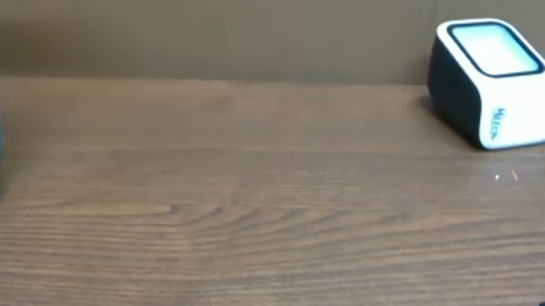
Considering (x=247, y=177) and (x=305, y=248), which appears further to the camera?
(x=247, y=177)

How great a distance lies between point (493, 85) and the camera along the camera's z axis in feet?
1.515

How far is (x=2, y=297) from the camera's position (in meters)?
0.309

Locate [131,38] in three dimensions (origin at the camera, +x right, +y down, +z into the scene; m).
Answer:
(-0.169, -0.138, 0.608)

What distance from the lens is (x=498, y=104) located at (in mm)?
462

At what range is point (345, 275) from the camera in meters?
0.341

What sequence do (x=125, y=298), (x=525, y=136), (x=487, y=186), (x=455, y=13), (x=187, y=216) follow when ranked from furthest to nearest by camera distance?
1. (x=455, y=13)
2. (x=525, y=136)
3. (x=487, y=186)
4. (x=187, y=216)
5. (x=125, y=298)

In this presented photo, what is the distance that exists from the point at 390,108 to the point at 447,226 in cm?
20.0

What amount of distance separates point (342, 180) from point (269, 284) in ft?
0.451

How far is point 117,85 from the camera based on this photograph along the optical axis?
0.592 metres

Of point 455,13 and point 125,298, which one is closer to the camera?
point 125,298

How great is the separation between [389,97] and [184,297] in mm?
358

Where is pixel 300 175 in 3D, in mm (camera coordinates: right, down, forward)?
(24, 19, 441)

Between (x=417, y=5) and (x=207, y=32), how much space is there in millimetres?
239

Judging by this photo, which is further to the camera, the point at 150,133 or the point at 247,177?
the point at 150,133

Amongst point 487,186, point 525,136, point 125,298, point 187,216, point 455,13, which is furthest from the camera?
point 455,13

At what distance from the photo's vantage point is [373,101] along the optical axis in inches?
22.58

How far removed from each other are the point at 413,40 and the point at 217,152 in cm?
27.6

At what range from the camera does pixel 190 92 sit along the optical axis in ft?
1.913

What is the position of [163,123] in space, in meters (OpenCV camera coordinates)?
(-0.111, -0.030, 0.517)

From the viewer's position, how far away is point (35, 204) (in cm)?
39.5

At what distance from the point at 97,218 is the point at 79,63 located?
0.312m

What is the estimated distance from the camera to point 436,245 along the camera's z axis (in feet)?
1.211
